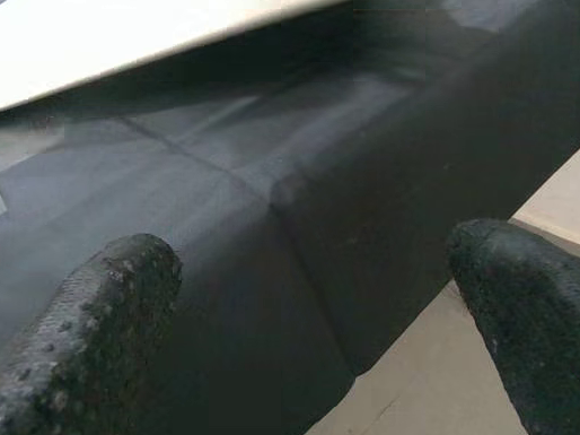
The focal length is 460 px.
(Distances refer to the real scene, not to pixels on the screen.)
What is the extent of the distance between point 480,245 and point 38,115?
0.301 meters

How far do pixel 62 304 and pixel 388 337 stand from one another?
0.193 m

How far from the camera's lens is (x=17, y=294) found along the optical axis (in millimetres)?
177

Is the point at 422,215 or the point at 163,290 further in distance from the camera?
the point at 422,215

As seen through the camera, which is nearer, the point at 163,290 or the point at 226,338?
the point at 163,290

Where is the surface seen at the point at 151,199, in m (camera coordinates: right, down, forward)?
(-0.063, -0.008, 0.207)

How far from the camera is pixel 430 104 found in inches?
9.17

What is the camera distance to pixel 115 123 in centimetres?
26.8

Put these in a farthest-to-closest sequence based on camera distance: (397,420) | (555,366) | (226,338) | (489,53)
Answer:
1. (397,420)
2. (489,53)
3. (226,338)
4. (555,366)

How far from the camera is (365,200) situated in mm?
213

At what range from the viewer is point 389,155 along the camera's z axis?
0.724 ft

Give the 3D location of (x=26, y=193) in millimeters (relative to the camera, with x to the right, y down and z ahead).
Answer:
(-135, -12, 232)

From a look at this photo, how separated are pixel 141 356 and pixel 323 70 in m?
0.214

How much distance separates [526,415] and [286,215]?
0.427ft

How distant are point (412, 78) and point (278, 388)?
6.52 inches

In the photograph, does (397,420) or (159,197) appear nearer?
(159,197)

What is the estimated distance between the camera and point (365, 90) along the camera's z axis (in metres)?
0.238

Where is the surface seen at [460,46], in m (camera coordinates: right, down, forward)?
(0.094, -0.094, 0.251)

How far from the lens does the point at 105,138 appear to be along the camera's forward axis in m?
0.259

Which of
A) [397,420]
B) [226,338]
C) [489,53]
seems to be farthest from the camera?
[397,420]

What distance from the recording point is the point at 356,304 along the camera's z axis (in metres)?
0.215

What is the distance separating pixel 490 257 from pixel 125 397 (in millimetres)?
68

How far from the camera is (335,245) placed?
204 mm
